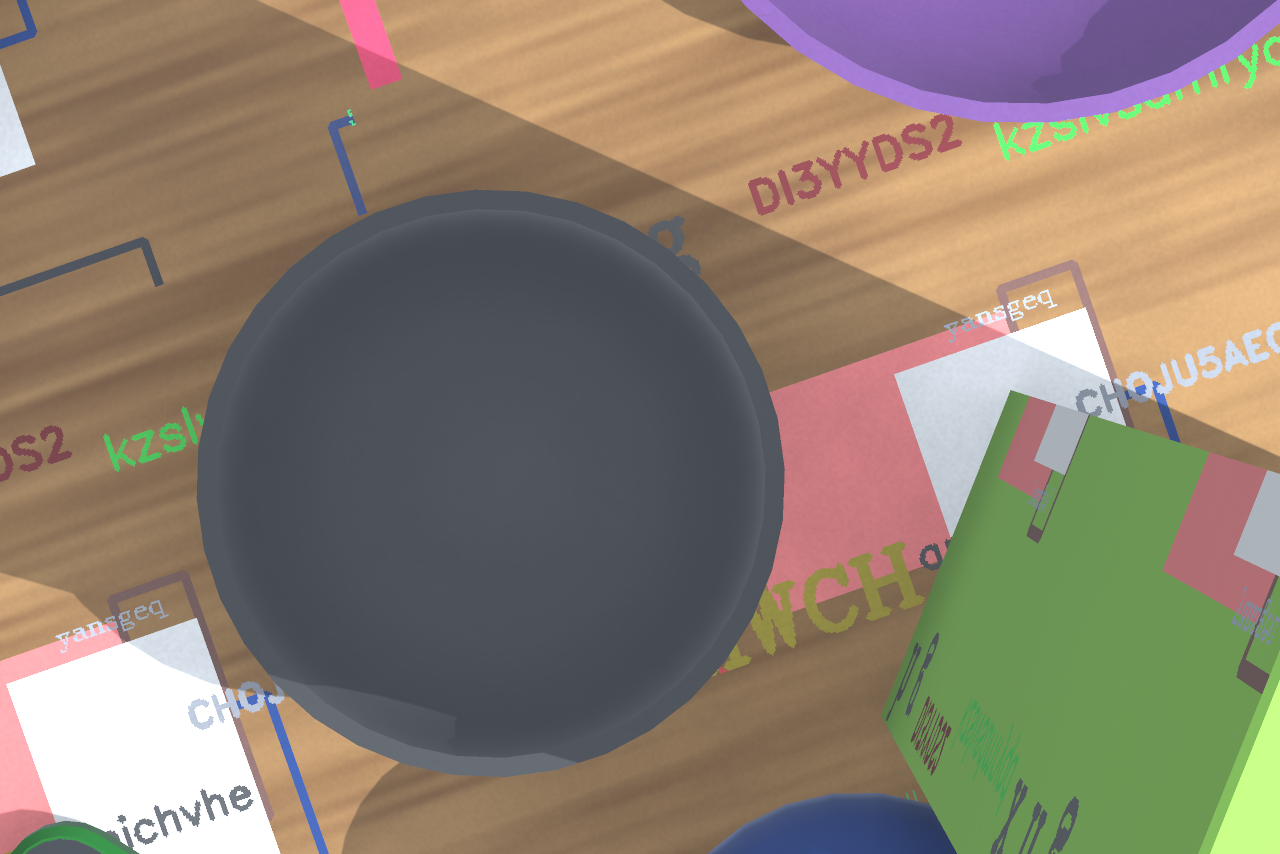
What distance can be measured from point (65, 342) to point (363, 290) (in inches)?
2.06

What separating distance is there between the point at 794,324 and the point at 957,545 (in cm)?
4.5

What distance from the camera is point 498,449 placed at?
62.3 centimetres

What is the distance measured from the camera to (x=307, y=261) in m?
0.595

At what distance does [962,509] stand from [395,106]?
4.44 inches

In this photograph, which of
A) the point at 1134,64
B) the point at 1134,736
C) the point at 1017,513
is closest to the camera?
the point at 1134,736

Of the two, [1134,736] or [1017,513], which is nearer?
[1134,736]

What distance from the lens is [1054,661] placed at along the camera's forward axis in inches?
18.13

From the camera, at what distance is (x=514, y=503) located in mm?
623

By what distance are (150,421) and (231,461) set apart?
29 millimetres

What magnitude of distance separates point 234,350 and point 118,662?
0.210ft

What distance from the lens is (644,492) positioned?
0.623 metres

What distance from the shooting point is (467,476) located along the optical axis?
623 millimetres

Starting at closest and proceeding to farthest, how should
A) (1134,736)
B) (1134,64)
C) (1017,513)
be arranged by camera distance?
(1134,736), (1017,513), (1134,64)

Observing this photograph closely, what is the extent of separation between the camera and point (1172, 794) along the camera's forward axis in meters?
0.355

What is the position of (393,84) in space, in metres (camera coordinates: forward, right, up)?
(0.625, -0.040, 0.055)

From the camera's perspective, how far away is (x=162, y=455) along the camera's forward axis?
0.627 meters

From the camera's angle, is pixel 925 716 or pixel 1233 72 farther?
pixel 1233 72

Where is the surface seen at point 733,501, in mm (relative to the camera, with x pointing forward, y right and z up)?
(610, 15, -12)

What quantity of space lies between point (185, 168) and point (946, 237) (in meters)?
0.124

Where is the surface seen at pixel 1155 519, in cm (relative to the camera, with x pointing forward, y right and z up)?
(42.7, 5.7, -1.0)

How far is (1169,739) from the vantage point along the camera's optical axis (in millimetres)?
367

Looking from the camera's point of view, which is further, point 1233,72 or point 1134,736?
point 1233,72
